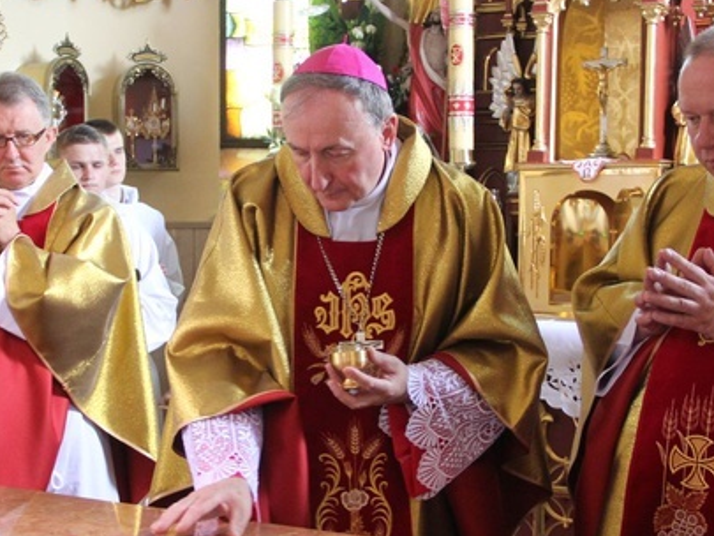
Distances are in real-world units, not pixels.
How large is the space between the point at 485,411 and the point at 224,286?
0.64m

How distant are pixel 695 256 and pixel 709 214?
0.70ft

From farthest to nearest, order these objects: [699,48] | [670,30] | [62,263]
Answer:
[670,30] > [62,263] > [699,48]

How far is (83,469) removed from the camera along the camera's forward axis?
13.7 ft

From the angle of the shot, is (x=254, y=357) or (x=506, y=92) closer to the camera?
(x=254, y=357)

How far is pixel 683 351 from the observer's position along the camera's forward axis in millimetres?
3072

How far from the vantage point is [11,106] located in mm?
4185

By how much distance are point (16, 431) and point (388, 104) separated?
1.67 meters

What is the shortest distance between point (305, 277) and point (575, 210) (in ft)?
13.1

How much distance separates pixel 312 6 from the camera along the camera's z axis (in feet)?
28.3

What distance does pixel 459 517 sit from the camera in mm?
3165

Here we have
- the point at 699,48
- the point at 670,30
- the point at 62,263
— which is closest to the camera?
the point at 699,48

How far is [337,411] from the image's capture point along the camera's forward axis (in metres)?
3.21

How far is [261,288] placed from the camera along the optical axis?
126 inches

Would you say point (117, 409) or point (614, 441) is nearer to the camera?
point (614, 441)

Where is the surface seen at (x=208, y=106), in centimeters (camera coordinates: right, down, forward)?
(-95, -103, 920)

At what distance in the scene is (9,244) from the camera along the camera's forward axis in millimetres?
4140

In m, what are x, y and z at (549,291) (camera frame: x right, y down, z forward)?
(0.94, 0.12, 7.07)

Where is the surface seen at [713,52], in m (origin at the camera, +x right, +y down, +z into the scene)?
(0.72, -0.44, 2.95)

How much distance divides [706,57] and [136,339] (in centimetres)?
203

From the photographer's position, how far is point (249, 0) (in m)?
9.44

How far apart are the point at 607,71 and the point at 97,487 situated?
3897 millimetres

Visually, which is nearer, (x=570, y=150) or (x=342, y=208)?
(x=342, y=208)
